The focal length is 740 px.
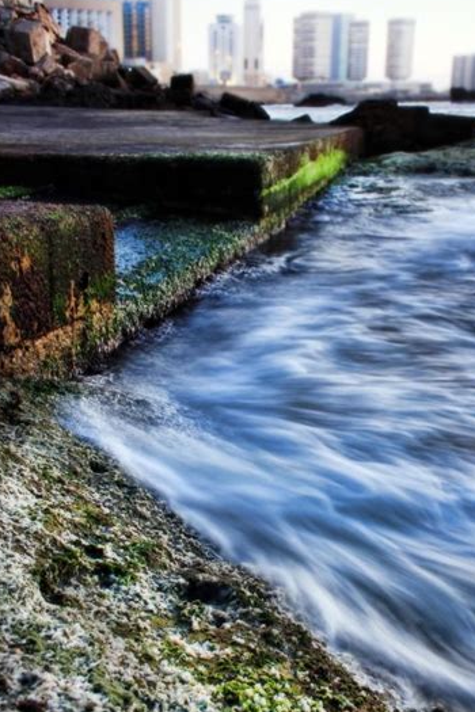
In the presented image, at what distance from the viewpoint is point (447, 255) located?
5.47 meters

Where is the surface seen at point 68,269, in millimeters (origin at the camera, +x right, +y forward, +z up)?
(-496, 2201, 255)

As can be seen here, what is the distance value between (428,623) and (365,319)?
250 cm

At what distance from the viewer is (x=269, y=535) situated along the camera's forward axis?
190 cm

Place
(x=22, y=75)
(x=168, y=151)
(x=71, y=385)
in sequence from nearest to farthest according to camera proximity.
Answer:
(x=71, y=385) → (x=168, y=151) → (x=22, y=75)

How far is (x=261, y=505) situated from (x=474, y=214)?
5.72 metres

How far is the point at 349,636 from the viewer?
4.90ft

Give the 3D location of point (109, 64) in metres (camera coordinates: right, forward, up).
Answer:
(-4.09, 24.06, 9.33)

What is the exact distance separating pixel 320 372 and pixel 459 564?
1.60 m

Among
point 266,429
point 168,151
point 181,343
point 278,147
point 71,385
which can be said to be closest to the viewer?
point 71,385

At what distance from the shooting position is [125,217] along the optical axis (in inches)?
151

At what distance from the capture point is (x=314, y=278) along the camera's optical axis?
466cm

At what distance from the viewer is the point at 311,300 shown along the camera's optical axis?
4268mm

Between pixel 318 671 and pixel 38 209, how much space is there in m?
1.52

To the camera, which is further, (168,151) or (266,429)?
(168,151)

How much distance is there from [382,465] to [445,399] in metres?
0.67

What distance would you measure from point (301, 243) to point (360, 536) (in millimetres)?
3587

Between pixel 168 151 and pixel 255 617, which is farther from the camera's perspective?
pixel 168 151

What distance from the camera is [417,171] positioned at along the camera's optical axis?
979 cm

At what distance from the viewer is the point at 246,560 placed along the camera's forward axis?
67.4 inches

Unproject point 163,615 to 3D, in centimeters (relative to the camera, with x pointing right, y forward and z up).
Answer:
(-11, 109, -38)

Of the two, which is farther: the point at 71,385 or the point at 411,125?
the point at 411,125

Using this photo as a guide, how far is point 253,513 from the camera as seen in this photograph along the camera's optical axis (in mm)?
1975
